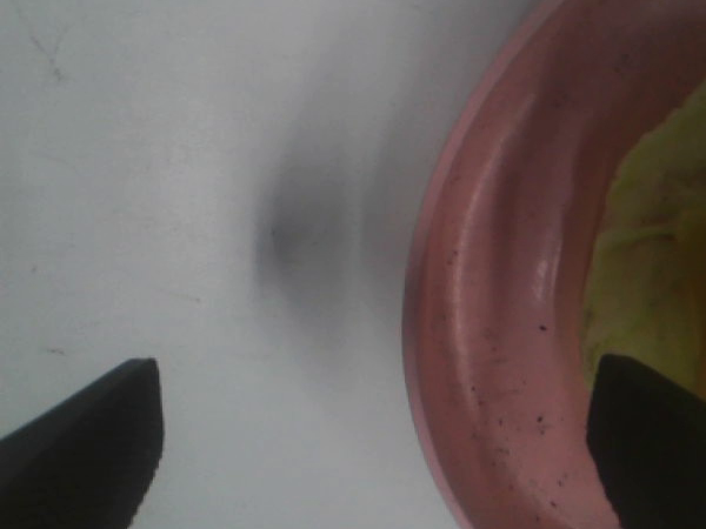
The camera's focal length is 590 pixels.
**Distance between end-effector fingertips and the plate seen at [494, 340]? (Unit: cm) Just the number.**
5.1

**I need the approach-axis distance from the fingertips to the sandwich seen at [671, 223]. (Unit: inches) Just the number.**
1.4

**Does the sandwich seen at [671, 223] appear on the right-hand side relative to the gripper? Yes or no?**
Yes

